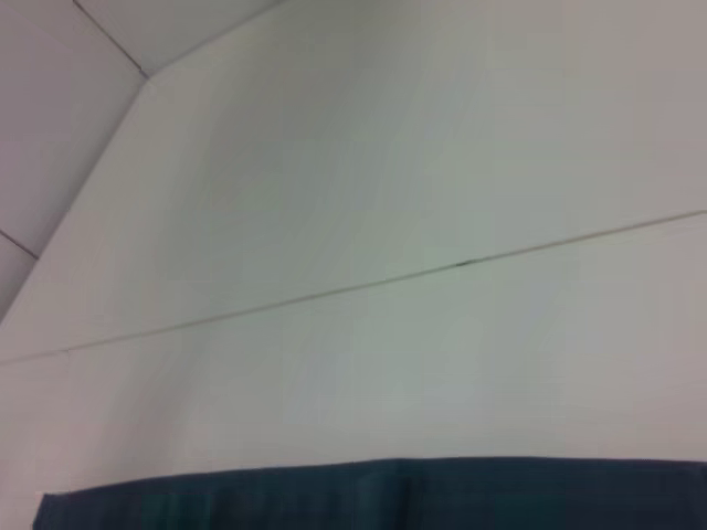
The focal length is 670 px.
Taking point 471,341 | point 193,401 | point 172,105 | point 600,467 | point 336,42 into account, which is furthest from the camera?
point 172,105

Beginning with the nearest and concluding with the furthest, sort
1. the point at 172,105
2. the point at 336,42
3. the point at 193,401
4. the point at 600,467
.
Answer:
the point at 600,467 < the point at 193,401 < the point at 336,42 < the point at 172,105

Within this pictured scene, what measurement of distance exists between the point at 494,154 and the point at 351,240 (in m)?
0.14

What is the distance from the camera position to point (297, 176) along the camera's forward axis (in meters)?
0.69

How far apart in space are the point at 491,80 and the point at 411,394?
1.009 feet

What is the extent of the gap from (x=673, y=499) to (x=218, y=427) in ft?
1.08

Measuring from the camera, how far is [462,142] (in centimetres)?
55.6

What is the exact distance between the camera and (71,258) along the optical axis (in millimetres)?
932

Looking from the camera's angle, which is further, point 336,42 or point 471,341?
point 336,42

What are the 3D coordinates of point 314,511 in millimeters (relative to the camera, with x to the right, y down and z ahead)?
(-27, 146, 403)

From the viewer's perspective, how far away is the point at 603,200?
0.43 m

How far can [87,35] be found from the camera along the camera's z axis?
1176mm

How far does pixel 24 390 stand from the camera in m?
0.77

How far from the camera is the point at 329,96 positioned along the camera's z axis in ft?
2.48

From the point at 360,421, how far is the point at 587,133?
255mm

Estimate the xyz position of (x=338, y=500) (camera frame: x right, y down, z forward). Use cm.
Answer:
(-1.3, 13.7, 39.7)

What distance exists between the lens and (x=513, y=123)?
53.3cm

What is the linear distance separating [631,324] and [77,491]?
44.9 cm

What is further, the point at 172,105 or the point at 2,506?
the point at 172,105

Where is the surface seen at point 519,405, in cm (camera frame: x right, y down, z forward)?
(8.8, 7.6, 37.2)

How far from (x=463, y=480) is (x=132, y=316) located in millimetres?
460

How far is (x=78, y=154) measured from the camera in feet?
3.76

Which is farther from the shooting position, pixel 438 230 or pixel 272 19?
pixel 272 19
